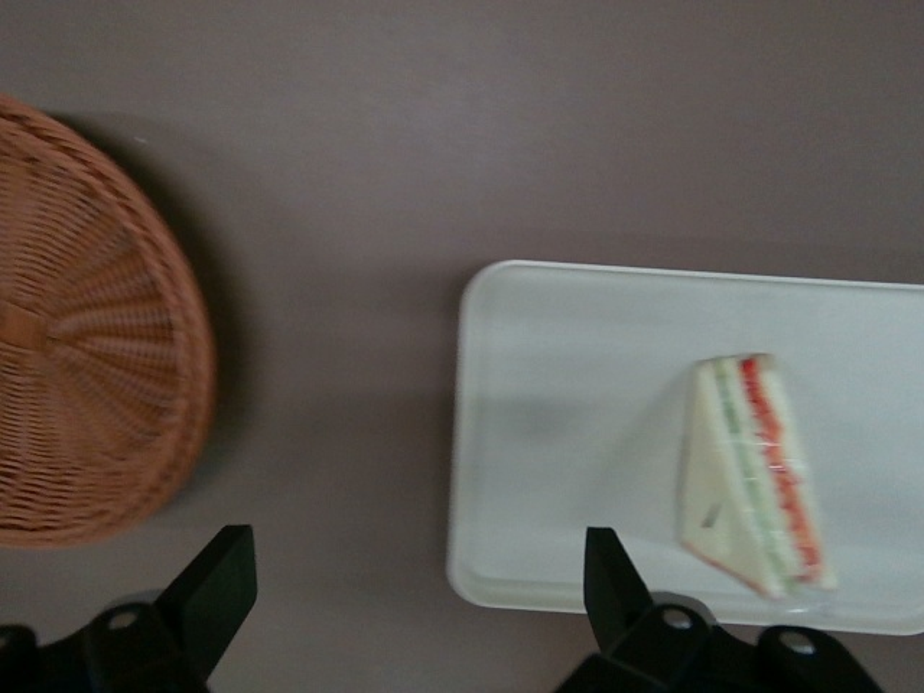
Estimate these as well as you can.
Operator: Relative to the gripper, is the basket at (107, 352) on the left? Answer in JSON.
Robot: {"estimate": true}
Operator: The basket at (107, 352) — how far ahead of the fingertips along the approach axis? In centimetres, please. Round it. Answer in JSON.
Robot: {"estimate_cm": 22}
